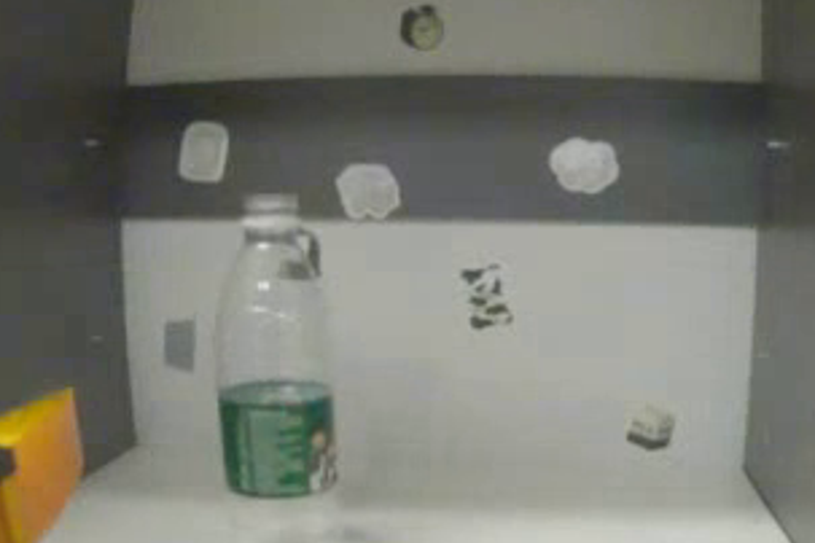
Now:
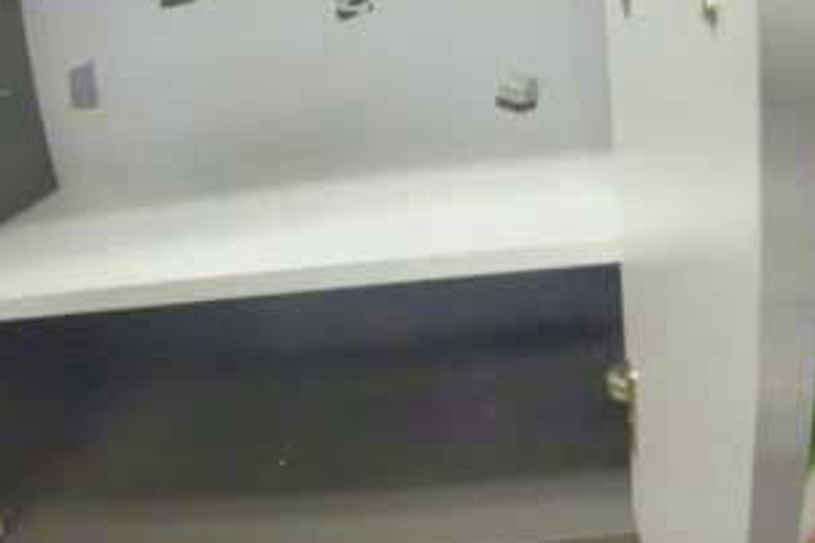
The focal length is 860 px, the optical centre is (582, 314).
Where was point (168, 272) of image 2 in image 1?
out of view
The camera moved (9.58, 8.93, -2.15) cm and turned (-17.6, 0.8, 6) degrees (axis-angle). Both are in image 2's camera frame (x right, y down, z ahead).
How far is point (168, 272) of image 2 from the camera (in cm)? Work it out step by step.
In image 1: out of view, so can't triangulate
Depth ≈ 43.7 cm
